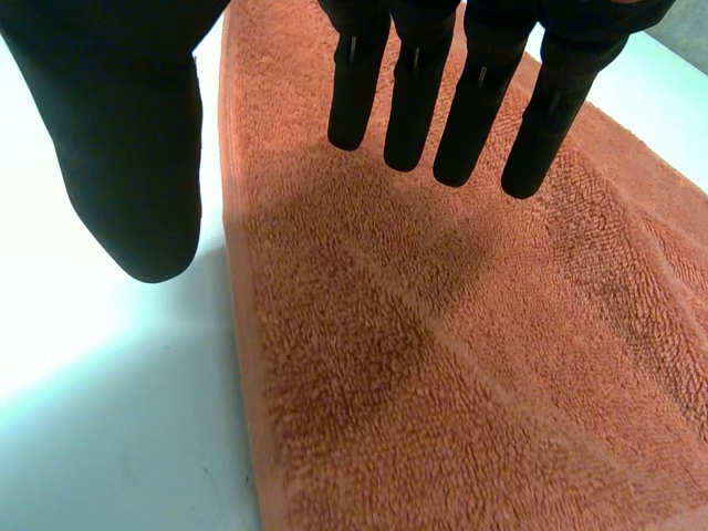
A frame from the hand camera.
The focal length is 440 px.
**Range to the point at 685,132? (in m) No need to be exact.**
0.39m.

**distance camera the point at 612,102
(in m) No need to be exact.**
About 0.38m from the camera.

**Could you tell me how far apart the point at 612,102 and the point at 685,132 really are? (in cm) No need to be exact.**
Roughly 8cm.

